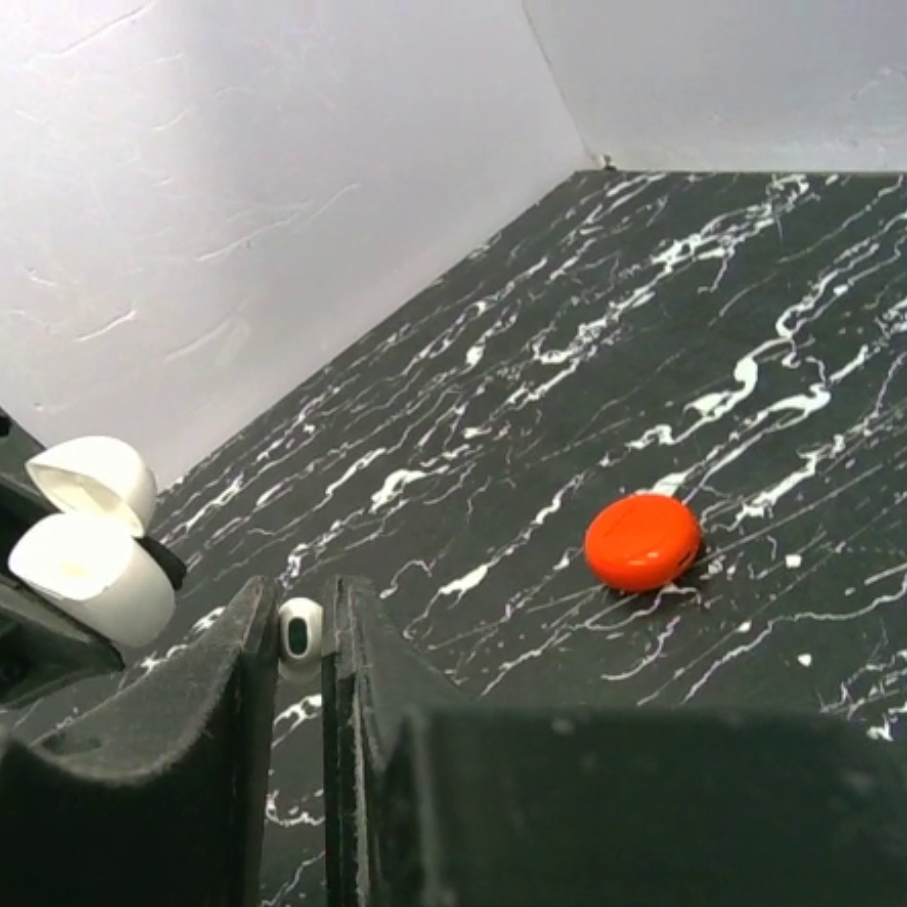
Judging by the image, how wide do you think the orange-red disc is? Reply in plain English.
Side to side, the width of the orange-red disc is about 4.8 centimetres.
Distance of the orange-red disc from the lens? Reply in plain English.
In camera coordinates, the orange-red disc has a depth of 34.5 centimetres.
